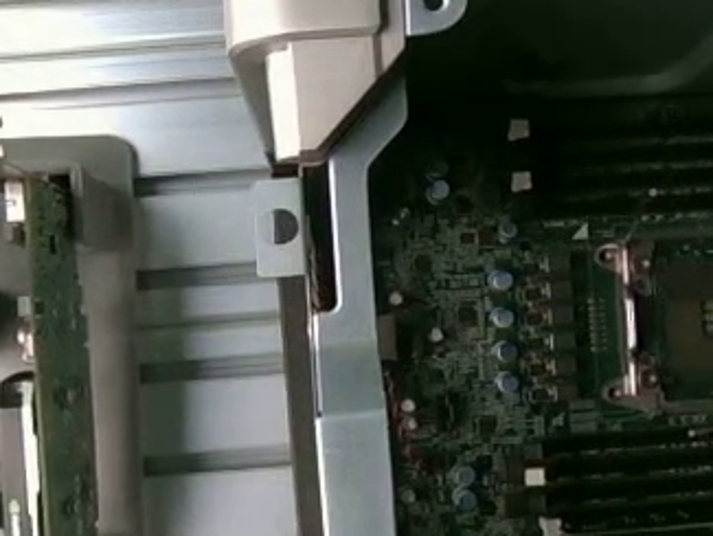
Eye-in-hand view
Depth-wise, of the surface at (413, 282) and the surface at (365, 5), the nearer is the surface at (365, 5).
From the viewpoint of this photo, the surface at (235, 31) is 8.4 inches away.
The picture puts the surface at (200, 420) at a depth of 14.4 inches.
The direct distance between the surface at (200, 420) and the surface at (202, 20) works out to 6.7 inches.
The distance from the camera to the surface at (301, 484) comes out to 13.8 inches.
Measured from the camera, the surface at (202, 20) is 15.0 inches away.
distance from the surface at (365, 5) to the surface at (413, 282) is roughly 6.4 inches
